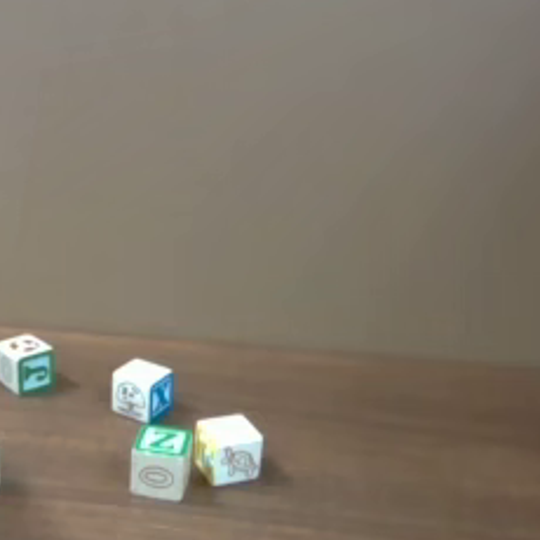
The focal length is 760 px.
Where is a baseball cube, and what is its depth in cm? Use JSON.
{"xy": [226, 449], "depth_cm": 44.3}
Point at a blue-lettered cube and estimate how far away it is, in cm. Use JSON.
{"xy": [142, 379], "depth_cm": 50.9}
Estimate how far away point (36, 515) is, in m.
0.416
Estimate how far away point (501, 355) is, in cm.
63.6
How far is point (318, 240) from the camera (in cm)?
60.3
